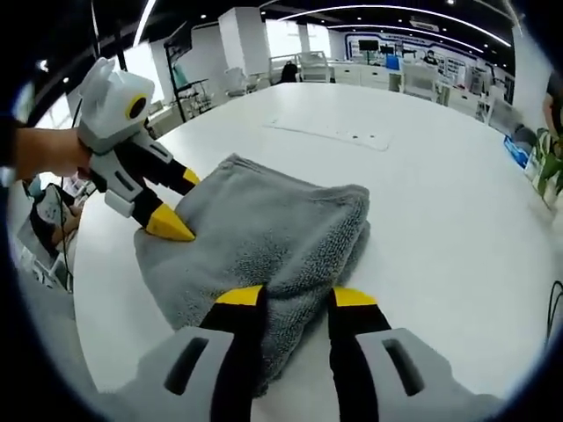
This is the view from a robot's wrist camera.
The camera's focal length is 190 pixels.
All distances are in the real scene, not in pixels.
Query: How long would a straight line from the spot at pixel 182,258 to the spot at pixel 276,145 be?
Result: Roughly 24.6 centimetres
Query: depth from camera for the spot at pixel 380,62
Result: Roughly 395.1 centimetres
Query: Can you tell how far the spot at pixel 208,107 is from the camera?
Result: Roughly 257.8 centimetres
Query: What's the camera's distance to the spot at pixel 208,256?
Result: Roughly 13.3 centimetres
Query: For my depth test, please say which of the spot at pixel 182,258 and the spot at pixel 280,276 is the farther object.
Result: The spot at pixel 182,258
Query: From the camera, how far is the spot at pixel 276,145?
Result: Roughly 31.6 centimetres
